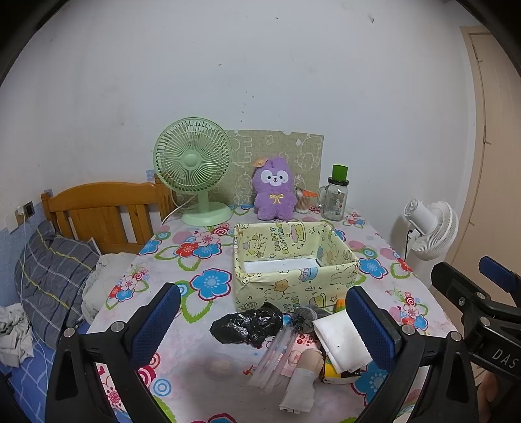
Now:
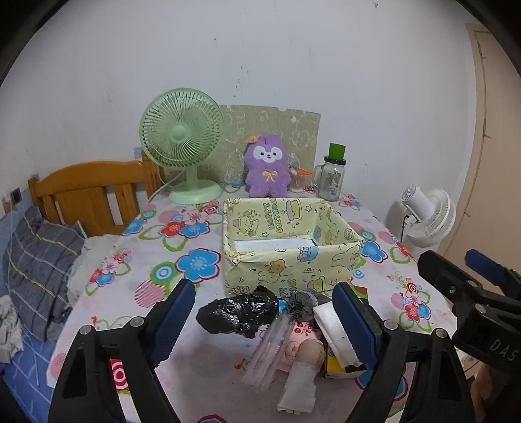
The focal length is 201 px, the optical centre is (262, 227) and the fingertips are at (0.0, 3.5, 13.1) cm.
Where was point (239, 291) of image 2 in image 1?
[248, 307]
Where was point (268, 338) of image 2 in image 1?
[273, 347]
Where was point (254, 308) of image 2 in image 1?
[261, 321]
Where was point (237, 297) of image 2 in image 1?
[247, 312]
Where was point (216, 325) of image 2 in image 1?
[228, 337]
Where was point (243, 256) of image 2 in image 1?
[251, 277]
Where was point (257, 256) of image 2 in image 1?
[264, 277]
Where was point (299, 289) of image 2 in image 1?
[302, 305]
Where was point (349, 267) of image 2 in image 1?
[347, 284]
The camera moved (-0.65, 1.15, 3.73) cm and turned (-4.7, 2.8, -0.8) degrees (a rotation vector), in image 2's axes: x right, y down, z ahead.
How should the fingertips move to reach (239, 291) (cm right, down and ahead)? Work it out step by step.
Match in image 1: (248, 307)
Lens distortion: small
With the camera's turn undone = (248, 307) rotated by (4.7, -2.8, 0.8) degrees = (238, 289)
Parallax in y = 289 − 291 = -2 px, too small to triangulate
Depth ≈ 25.8 cm
Right of the camera ≈ -3.1 cm
Down from the camera ≈ 8.6 cm
Offset = (right, down, depth) − fingertips = (-3.1, 8.6, 25.8) − (0.0, 3.5, 13.1) = (-3.1, 5.1, 12.7) cm
Is that point where the fingertips would close? no
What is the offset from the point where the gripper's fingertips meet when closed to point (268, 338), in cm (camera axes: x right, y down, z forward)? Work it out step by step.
Match in image 1: (273, 347)
Lens distortion: too large to triangulate
Depth ≈ 20.5 cm
Right of the camera ≈ 0.7 cm
Down from the camera ≈ 12.7 cm
Offset = (right, down, depth) − fingertips = (0.7, 12.7, 20.5) − (0.0, 3.5, 13.1) = (0.7, 9.2, 7.4) cm
Is that point where the fingertips would close? no
